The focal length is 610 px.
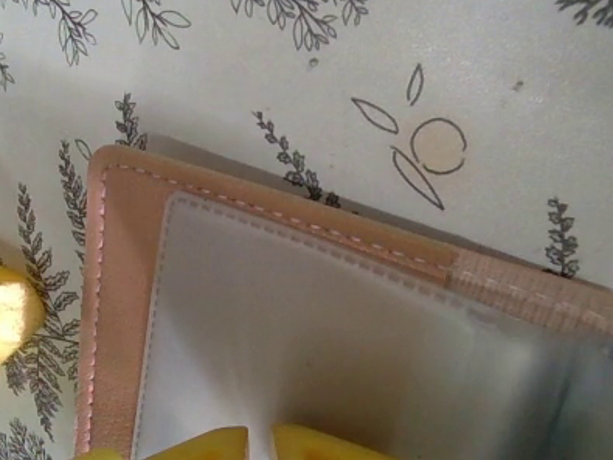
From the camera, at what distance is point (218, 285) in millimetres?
97

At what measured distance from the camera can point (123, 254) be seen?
0.108m

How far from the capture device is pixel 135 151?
0.102 m

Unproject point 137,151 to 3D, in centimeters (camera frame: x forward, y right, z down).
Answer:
(10.2, -2.9, -1.3)

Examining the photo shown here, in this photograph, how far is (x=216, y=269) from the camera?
0.318 feet

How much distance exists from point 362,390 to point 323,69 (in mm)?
46

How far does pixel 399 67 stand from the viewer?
8.1 cm

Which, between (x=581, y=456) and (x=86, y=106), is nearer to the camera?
(x=581, y=456)

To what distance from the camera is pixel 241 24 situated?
91mm

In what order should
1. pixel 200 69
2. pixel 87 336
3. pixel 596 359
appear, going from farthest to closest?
pixel 87 336 → pixel 200 69 → pixel 596 359

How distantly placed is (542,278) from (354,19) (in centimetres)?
4.1

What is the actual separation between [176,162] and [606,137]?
62mm

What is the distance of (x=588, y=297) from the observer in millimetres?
75

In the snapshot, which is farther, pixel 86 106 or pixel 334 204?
pixel 86 106

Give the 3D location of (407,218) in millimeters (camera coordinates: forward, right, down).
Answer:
(85, 14, -2)

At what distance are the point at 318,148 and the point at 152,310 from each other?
0.043 metres

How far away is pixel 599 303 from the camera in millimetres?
74
